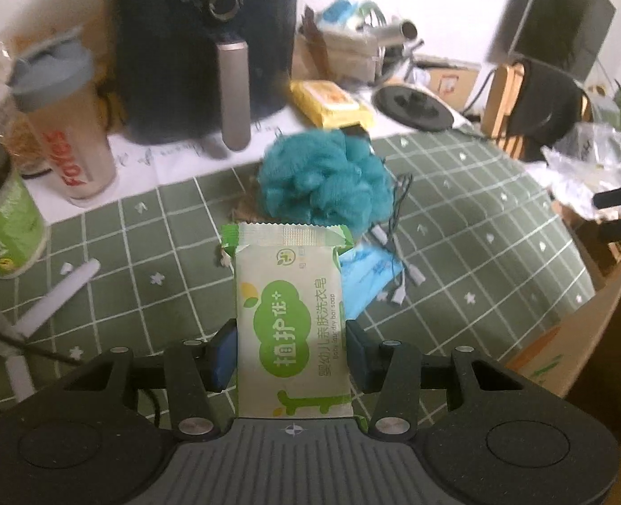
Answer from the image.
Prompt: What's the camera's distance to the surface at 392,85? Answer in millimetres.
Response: 572 millimetres from the camera.

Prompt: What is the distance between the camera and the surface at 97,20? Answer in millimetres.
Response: About 409 millimetres from the camera.

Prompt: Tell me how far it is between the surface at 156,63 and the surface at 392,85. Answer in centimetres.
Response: Estimated: 44.2 centimetres.

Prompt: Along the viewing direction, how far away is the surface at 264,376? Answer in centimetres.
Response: About 12.7 centimetres from the camera.

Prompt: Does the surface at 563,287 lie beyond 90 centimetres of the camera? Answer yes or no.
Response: No.

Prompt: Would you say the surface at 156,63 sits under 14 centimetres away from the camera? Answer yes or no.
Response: No.

